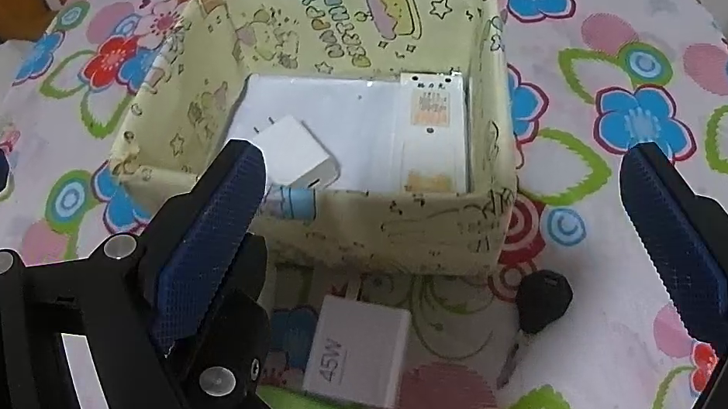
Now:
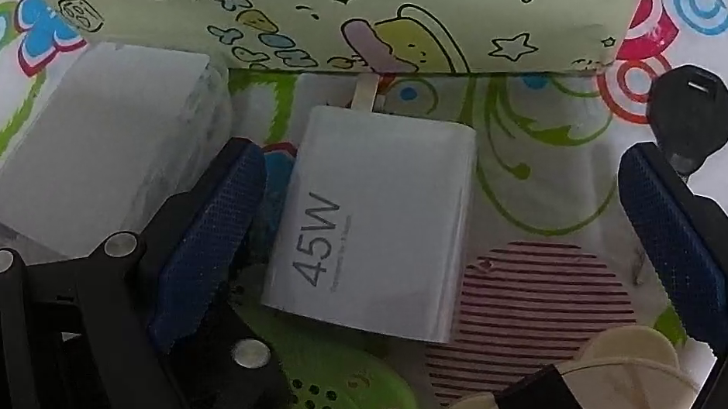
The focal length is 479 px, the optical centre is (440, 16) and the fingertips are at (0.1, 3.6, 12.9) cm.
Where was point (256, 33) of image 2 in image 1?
[291, 252]
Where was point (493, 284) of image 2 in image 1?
[420, 383]
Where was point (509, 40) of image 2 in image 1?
[430, 266]
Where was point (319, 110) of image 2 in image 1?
[328, 298]
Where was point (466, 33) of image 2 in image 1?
[407, 263]
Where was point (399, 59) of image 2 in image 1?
[372, 268]
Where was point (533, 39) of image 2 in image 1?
[442, 266]
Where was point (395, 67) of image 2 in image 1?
[369, 270]
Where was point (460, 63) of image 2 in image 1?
[405, 271]
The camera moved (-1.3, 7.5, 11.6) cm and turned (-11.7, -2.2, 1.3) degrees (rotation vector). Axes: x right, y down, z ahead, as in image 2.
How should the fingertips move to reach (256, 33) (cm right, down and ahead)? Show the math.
Match in image 1: (291, 252)
Lens distortion: too large to triangulate
Estimated depth ~ 13.4 cm
Right of the camera ~ -5.4 cm
Down from the camera ~ 0.5 cm
From the fingertips = (right, down, depth) - fingertips = (-5.4, 0.5, 13.4) - (0.1, 3.6, 12.9) = (-5.5, -3.1, 0.5) cm
If I closed now, would that point be between the fingertips? no
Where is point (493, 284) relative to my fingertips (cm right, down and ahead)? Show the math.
Match in image 1: (420, 383)
Lens distortion: too large to triangulate
Estimated depth ~ 11.6 cm
Right of the camera ~ 1.4 cm
Down from the camera ~ 7.3 cm
From the fingertips = (right, down, depth) - fingertips = (1.4, 7.3, 11.6) - (0.1, 3.6, 12.9) = (1.3, 3.7, -1.3) cm
If I closed now, would that point be between the fingertips? no
